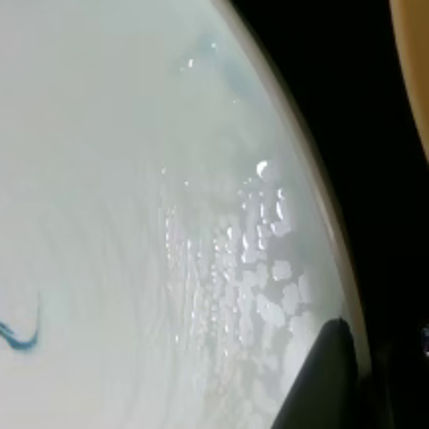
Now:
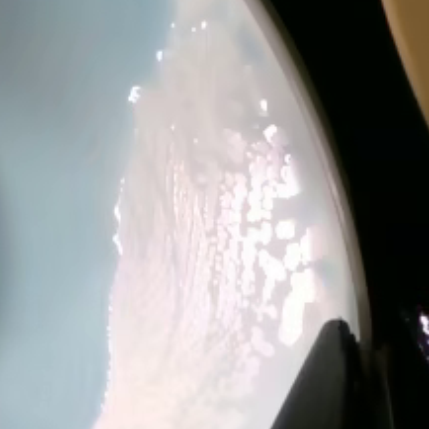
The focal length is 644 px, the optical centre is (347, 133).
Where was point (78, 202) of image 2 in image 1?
[50, 270]
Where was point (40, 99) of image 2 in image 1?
[32, 172]
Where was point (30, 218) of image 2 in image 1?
out of view
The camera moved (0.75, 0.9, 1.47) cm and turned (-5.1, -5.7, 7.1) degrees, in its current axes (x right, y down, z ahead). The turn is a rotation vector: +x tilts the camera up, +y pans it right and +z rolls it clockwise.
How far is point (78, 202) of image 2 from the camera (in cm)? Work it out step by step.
In image 1: (50, 270)
Lens distortion: small
Without the rotation = (50, 270) rotated by (5.1, 5.7, -7.1) degrees = (143, 237)
Disparity in x = 143 - 78 = 65 px
Pixels from centre = 143 - 347 = -204 px
Depth = (focal length * move right - pixels from centre * move ahead) / disparity = (644 * 0.75 - (-204) * 1.47) / 65 = (483 - (-299.88)) / 65 = 782.88 / 65 = 12.0 cm
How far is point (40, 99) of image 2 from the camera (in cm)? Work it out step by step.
In image 1: (32, 172)
Lens distortion: small
Without the rotation = (32, 172) rotated by (5.1, 5.7, -7.1) degrees = (112, 147)
Disparity in x = 112 - 40 = 72 px
Pixels from centre = 112 - 347 = -235 px
Depth = (focal length * move right - pixels from centre * move ahead) / disparity = (644 * 0.75 - (-235) * 1.47) / 72 = (483 - (-345.45)) / 72 = 828.45 / 72 = 11.5 cm
